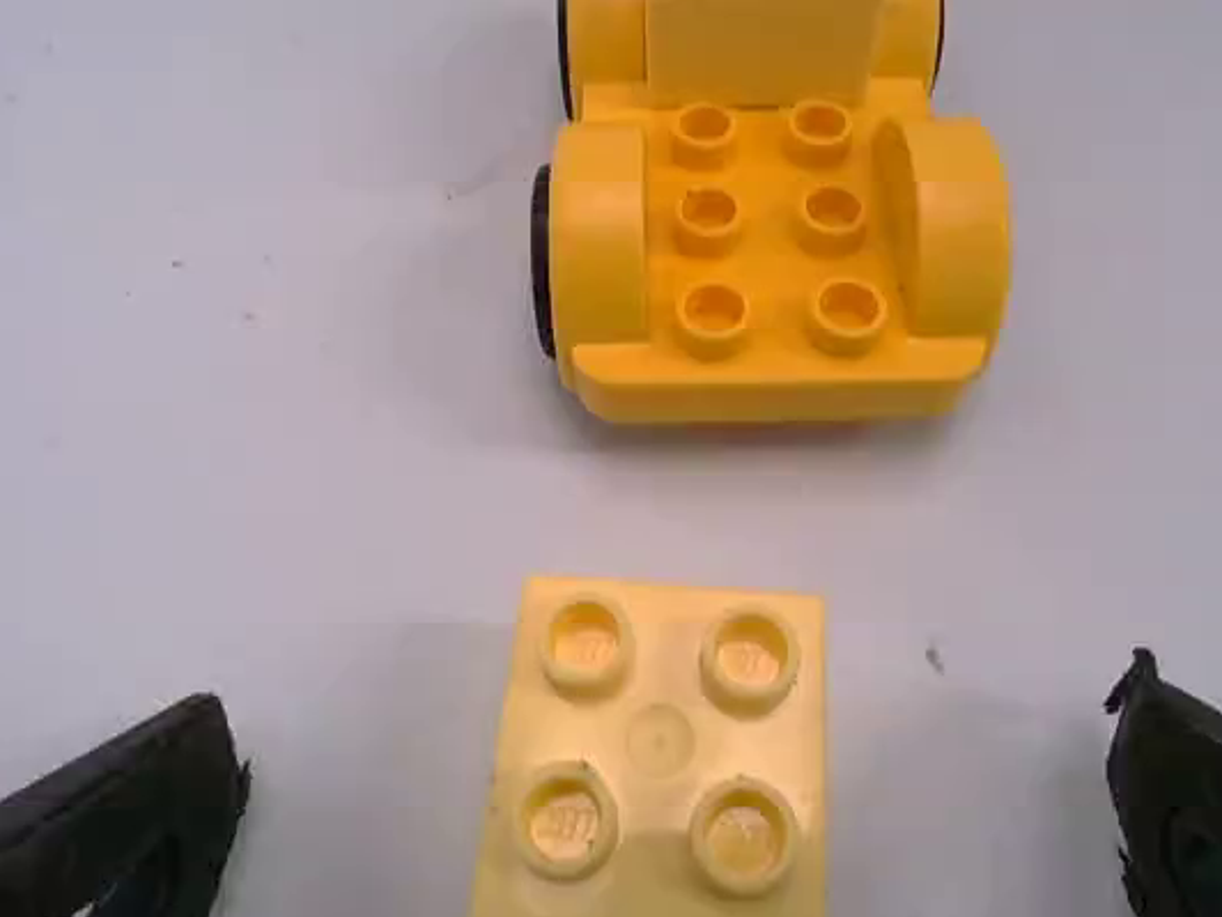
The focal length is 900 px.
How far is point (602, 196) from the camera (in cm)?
10.9
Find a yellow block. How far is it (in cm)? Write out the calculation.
Position in the image: (658, 817)
Edges: (495, 766), (823, 766)
Apparent span = 823 - 495 = 328 px
True span ~ 3.1 cm
Depth = focal length * true span / apparent span = 900 * 3.1 / 328 = 8.5 cm
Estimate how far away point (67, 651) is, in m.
0.11
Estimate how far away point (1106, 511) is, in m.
0.12
